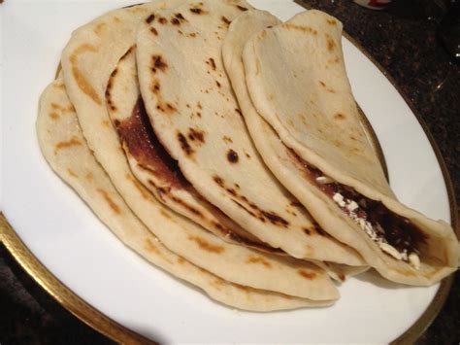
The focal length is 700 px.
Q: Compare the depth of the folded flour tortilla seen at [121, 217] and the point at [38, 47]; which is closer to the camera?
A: folded flour tortilla seen at [121, 217]
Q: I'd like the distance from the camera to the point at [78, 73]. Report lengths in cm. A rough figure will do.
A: 35
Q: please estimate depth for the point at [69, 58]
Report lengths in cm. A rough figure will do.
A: 36
